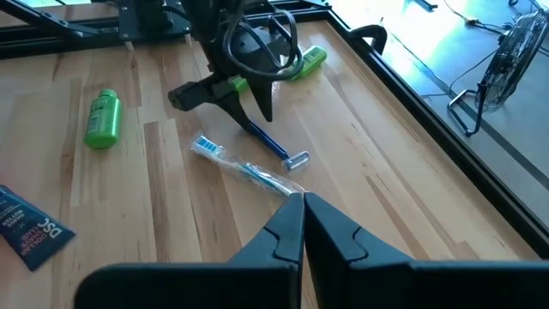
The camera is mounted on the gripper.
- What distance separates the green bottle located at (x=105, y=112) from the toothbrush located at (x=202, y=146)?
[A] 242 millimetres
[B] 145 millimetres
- [B] 145 millimetres
